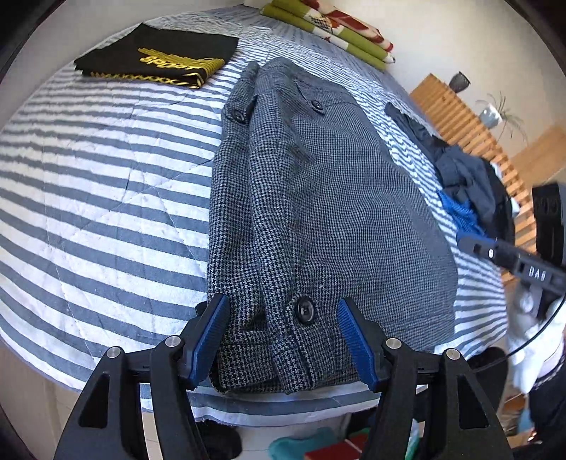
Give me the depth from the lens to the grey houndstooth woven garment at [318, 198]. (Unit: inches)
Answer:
About 7.6 in.
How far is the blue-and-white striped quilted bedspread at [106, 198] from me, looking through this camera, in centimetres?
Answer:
It's about 14.1 cm away.
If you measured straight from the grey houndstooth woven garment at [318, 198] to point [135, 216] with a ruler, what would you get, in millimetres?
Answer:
My estimate is 160 mm.
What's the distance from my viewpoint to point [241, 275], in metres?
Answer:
Its depth is about 0.134 m.
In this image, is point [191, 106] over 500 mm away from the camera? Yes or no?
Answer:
no
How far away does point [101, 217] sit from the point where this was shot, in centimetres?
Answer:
Somewhere near 13.5 cm.
